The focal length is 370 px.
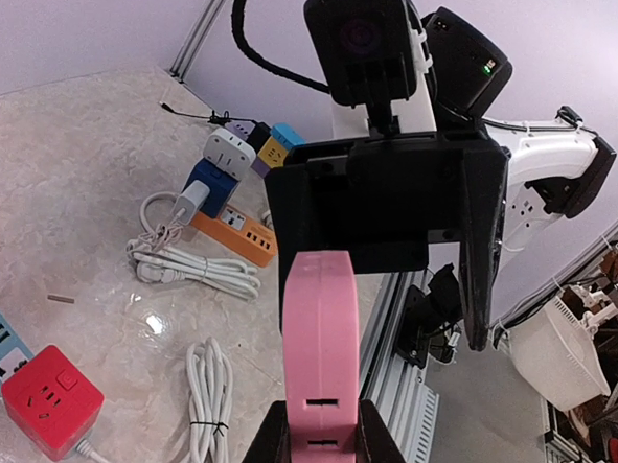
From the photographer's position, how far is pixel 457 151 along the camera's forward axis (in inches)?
5.65

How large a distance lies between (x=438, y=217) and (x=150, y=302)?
1.138 ft

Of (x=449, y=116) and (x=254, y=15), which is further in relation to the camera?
(x=254, y=15)

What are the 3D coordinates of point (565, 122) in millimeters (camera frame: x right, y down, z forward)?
(287, -122, 333)

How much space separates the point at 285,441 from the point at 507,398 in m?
0.808

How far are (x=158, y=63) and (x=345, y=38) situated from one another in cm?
81.5

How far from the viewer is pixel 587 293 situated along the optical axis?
3.461 feet

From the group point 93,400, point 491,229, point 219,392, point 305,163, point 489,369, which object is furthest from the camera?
point 489,369

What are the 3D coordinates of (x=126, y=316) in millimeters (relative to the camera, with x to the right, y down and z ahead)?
(-200, 92, 363)

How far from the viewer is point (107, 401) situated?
290 millimetres

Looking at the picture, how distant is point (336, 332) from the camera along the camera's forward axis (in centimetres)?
7.5

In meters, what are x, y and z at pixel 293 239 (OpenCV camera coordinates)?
(-0.006, 0.003, 0.139)

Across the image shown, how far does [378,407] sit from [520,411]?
0.444 metres

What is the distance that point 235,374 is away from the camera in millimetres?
396

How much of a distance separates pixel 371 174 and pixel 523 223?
0.399 m

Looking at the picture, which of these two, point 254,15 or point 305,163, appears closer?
point 305,163

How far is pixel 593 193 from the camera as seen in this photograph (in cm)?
38.2

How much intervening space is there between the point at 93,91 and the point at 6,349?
51.3 centimetres

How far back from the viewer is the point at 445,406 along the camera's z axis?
550 millimetres

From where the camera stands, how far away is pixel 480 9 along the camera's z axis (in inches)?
22.55

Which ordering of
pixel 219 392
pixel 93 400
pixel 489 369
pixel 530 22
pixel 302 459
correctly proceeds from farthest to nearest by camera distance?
pixel 489 369 > pixel 530 22 > pixel 219 392 > pixel 93 400 > pixel 302 459

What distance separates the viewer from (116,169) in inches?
19.43
